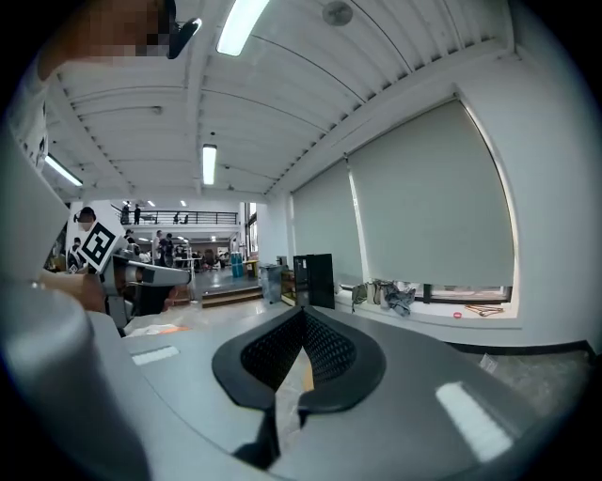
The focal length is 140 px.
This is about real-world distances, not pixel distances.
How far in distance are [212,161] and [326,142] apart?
1851mm

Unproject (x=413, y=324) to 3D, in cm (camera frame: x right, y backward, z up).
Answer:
(116.4, -110.7, -92.1)

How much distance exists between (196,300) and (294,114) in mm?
4384

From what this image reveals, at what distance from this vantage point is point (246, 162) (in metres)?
2.531

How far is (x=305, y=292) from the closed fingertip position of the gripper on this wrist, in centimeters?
180.3

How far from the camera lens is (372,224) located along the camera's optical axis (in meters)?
1.807

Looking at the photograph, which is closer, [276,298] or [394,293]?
[394,293]

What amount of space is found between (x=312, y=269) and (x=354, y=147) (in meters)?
1.914

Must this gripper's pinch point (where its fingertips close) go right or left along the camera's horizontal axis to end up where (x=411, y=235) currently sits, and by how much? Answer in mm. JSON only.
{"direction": "right", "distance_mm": 1252}

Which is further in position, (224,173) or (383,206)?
(224,173)

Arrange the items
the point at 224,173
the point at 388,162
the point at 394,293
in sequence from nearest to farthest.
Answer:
1. the point at 394,293
2. the point at 388,162
3. the point at 224,173

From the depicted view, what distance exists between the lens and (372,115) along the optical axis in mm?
1344

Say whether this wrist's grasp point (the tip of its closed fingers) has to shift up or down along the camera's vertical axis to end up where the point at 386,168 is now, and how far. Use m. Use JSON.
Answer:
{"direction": "up", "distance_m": 0.942}

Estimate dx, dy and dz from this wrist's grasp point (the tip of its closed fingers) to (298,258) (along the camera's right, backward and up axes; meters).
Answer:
(-0.043, -1.799, -0.246)

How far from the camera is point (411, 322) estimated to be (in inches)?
44.34

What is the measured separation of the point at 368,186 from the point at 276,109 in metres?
1.636

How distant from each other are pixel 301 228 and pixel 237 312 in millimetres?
2242

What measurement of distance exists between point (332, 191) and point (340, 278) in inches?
60.16

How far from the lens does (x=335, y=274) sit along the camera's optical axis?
240.2 cm

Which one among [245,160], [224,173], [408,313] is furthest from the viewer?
[224,173]

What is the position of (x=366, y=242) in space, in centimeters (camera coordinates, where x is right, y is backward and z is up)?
(90.6, -189.0, -8.3)

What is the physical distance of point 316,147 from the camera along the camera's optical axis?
223.8cm

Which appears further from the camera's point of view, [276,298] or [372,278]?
[276,298]

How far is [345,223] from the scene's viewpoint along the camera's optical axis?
2195mm

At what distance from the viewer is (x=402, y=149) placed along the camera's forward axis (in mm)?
1350

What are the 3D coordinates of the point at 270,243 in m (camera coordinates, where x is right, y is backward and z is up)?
(-0.972, -4.224, -0.208)

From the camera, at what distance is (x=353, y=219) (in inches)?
81.53
